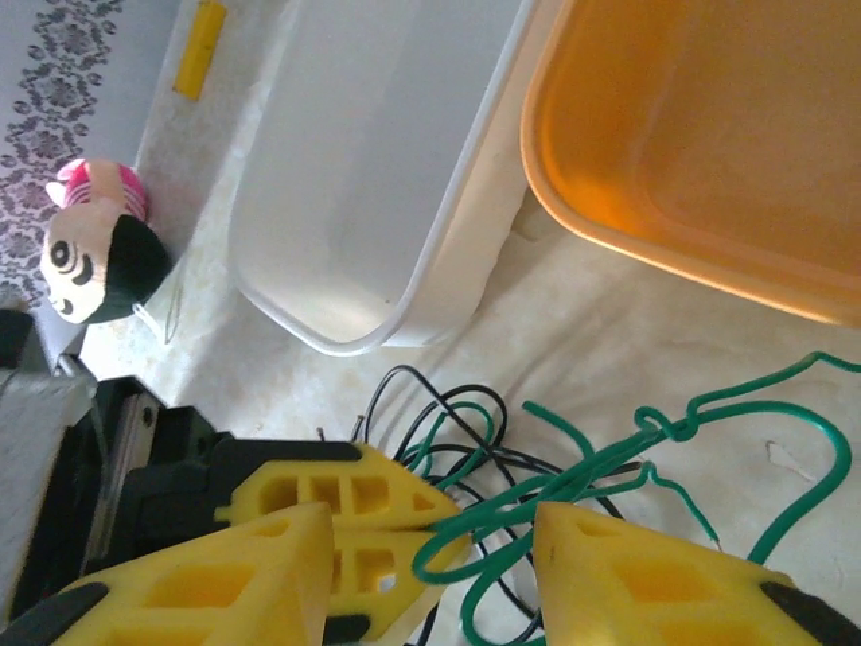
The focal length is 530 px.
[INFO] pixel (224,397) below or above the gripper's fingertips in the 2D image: Above.
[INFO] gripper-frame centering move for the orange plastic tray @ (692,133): Right by 10.7 cm; up by 5.1 cm.
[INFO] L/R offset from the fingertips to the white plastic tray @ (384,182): Left by 2.8 cm.
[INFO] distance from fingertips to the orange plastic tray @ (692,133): 19.7 cm.
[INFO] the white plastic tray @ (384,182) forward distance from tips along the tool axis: 26.6 cm.
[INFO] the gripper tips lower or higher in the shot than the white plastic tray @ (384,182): Lower.
